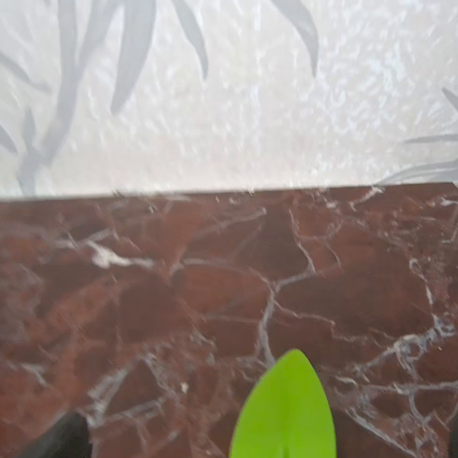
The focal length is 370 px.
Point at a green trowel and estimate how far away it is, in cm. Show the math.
Pixel: (284, 440)
Edge pixels: (230, 446), (335, 446)
Span in pixels = 335 - 230 = 105 px
Real span ~ 7.3 cm
Distance from the camera = focal length * real span / span in pixels = 370 * 7.3 / 105 = 25.7 cm
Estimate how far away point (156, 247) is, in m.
0.401
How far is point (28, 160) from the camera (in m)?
0.462
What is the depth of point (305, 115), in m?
0.456
